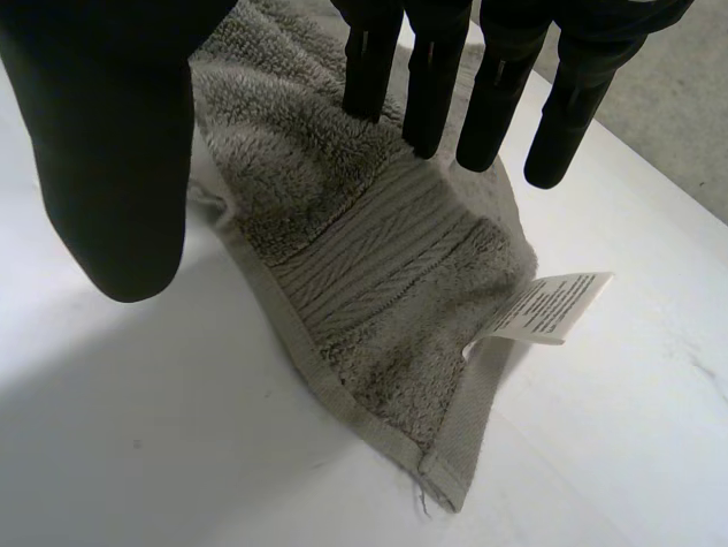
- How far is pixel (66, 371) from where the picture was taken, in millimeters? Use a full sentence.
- Along the camera's viewing axis, pixel (66, 371) is 137 millimeters out.
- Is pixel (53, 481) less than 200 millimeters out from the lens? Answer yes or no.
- Yes
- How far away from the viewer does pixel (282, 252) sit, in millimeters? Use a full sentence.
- The range from the camera to pixel (282, 252) is 180 millimeters.
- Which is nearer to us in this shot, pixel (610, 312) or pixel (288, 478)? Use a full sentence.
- In the comparison between pixel (610, 312) and pixel (288, 478), the closer to the camera is pixel (288, 478).
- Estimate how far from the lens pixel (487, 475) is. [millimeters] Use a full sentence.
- Measured from the camera, pixel (487, 475) is 170 millimeters away.
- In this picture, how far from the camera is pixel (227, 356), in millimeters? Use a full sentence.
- The z-distance from the camera to pixel (227, 356) is 159 millimeters.
